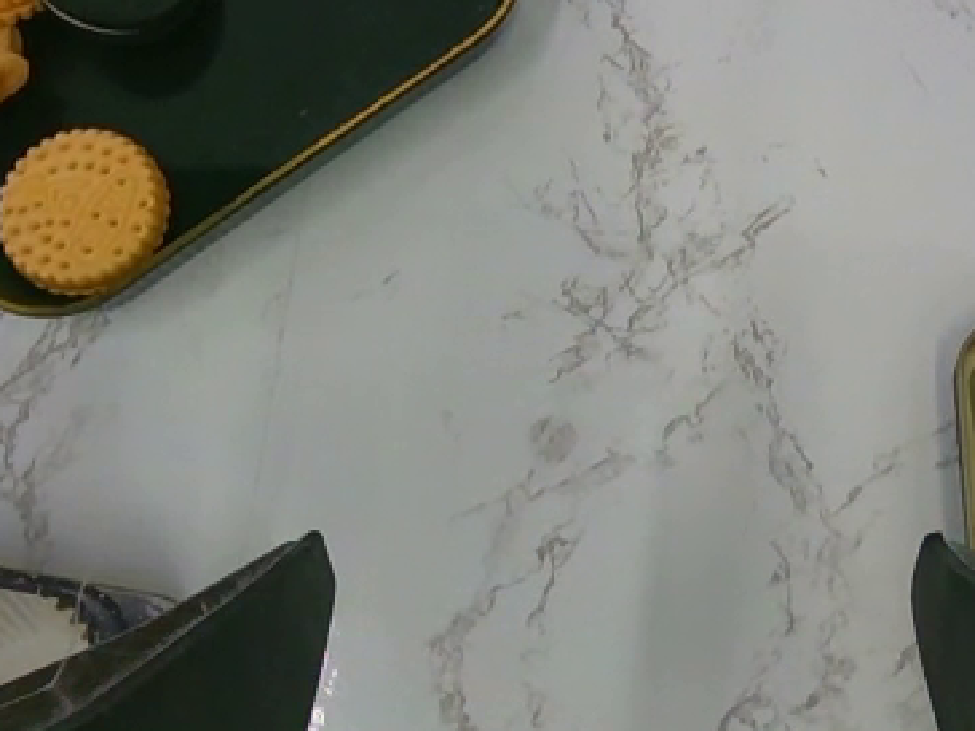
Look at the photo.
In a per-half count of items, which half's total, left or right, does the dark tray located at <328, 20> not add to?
right
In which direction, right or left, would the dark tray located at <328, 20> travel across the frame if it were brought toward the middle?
right
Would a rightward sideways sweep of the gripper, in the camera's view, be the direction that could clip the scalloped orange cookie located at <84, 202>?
no
